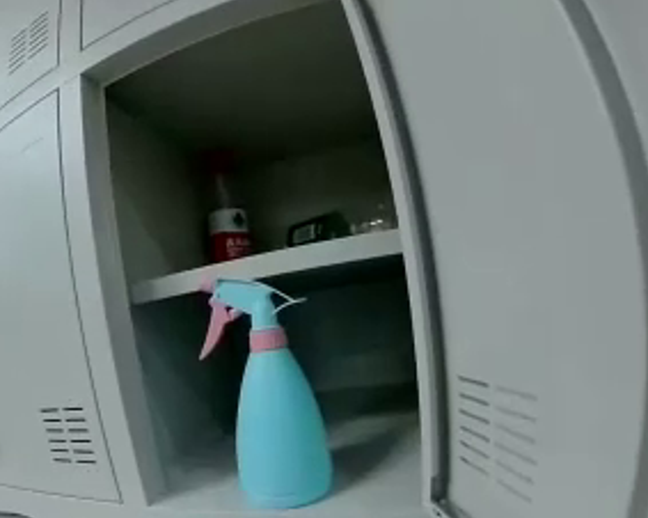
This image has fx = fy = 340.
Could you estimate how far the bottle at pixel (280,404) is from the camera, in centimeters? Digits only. 25.3
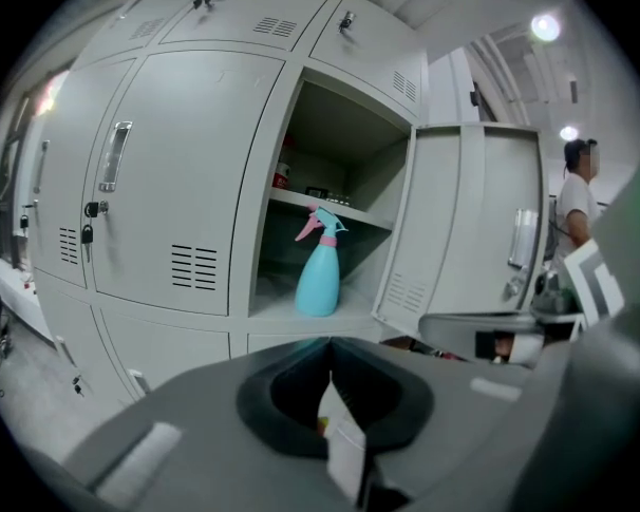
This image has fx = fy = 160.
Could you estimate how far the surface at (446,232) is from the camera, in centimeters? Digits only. 22.7
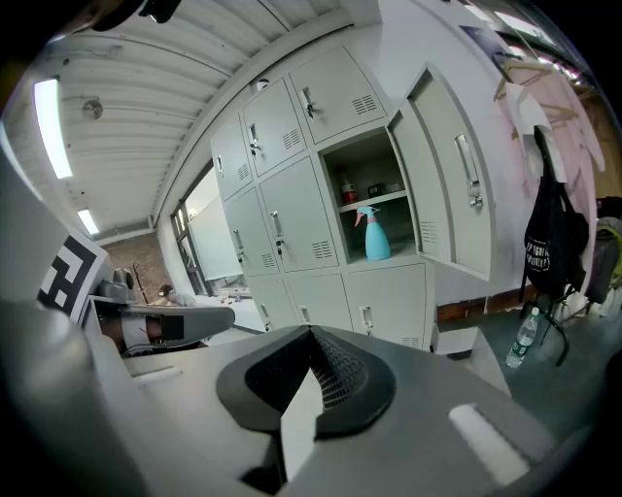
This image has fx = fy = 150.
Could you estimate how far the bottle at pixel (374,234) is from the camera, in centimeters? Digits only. 47.3
